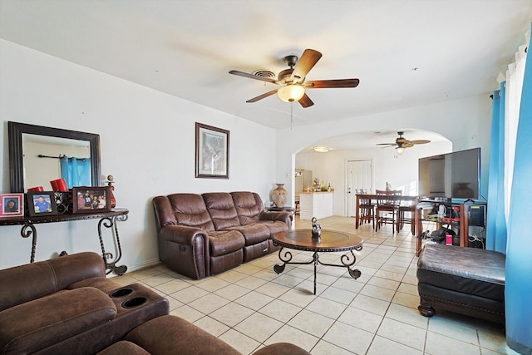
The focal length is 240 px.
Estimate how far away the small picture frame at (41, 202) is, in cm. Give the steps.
Opposite edges: (27, 204), (56, 204)
Physical size ≈ 26.9 cm
Size in pixels = 56 - 27 = 29 px
Depth = focal length × physical size / size in pixels = 240 × 26.9 / 29 = 222.6 cm
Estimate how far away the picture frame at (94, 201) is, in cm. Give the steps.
Opposite edges: (72, 199), (110, 199)
Physical size ≈ 40.2 cm
Size in pixels = 110 - 72 = 38 px
Depth = focal length × physical size / size in pixels = 240 × 40.2 / 38 = 253.9 cm
